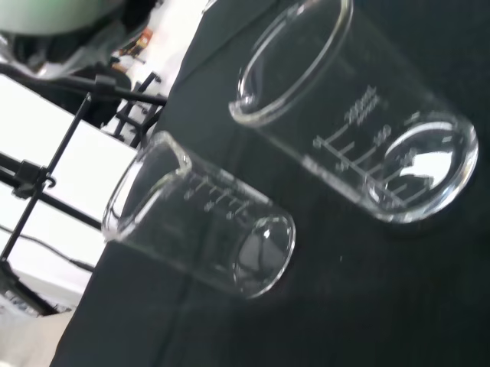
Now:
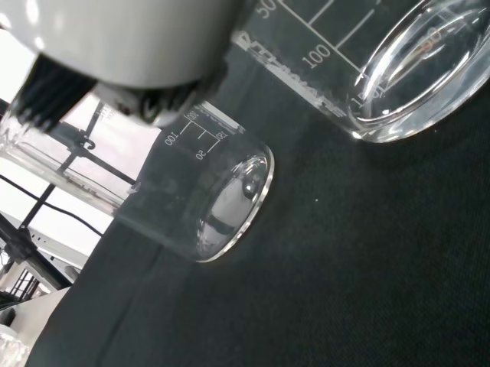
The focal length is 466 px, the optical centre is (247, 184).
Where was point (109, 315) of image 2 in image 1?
[145, 341]
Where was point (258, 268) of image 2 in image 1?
[307, 305]
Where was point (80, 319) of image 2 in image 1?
[103, 346]
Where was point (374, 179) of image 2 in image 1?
[391, 247]
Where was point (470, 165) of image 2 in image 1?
[455, 248]
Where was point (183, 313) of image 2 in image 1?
[240, 338]
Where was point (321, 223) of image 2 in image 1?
[355, 275]
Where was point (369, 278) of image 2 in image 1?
[401, 315]
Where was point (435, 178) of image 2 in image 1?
[434, 253]
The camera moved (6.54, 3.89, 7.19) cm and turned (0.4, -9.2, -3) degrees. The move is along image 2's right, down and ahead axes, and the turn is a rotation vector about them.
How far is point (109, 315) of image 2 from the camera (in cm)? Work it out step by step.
Same point in image 1: (145, 341)
Lens distortion: small
Corrected for the turn = (145, 341) rotated by (-0.4, 9.2, 3) degrees = (213, 337)
Disparity in x = 213 - 109 = 104 px
Pixels from centre = 213 - 247 = -34 px
Depth = (focal length * move right - pixels from centre * move ahead) / disparity = (466 * 6.54 - (-34) * 7.19) / 104 = (3047.64 - (-244.46)) / 104 = 3292.1 / 104 = 31.7 cm
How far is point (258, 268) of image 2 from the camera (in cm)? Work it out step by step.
Same point in image 1: (307, 305)
Lens distortion: small
Corrected for the turn = (307, 305) rotated by (-0.4, 9.2, 3) degrees = (379, 318)
Disparity in x = 379 - 258 = 121 px
Pixels from centre = 379 - 247 = 132 px
Depth = (focal length * move right - pixels from centre * move ahead) / disparity = (466 * 6.54 - 132 * 7.19) / 121 = (3047.64 - 949.08) / 121 = 2098.56 / 121 = 17.3 cm
